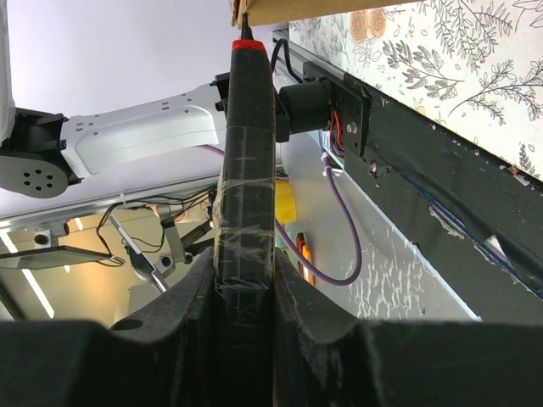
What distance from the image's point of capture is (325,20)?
474 mm

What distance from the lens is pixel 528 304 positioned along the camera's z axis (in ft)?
0.801

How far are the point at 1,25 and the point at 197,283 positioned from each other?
1.176 ft

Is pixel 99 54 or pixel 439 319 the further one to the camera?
pixel 99 54

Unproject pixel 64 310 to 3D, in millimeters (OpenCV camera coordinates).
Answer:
(-1796, 933, 3039)

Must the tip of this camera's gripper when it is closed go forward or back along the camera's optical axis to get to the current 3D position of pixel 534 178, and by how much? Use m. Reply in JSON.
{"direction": "forward", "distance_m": 0.078}

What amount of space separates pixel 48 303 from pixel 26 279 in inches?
10.99

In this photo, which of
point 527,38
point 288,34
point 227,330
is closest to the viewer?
point 227,330

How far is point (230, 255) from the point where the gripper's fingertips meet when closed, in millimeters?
45

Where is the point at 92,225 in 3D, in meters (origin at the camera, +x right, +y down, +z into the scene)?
(-0.433, 0.055, 0.857)

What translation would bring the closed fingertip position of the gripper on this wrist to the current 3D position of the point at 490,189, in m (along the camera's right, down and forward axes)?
(0.161, -0.030, 0.112)

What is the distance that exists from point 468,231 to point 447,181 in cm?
4.4

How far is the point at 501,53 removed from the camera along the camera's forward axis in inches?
9.10

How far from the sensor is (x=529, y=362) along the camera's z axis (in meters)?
0.034

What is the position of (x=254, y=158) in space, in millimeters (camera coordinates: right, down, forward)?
(-6, -14, 117)

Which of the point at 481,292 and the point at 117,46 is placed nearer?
the point at 481,292

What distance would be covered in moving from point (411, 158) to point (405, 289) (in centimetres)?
14.6

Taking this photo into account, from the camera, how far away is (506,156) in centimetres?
24.2

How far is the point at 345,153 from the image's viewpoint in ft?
1.587

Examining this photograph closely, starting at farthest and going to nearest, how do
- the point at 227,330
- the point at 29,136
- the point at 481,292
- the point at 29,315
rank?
1. the point at 29,315
2. the point at 29,136
3. the point at 481,292
4. the point at 227,330

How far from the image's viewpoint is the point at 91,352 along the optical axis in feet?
0.102

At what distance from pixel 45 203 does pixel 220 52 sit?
0.508 metres

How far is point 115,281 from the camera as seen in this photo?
9.879ft

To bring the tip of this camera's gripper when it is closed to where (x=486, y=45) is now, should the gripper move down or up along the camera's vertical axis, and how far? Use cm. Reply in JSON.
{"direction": "up", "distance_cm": 12.0}

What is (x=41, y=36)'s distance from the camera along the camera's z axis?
2.051 ft

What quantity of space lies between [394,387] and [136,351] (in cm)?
2.2
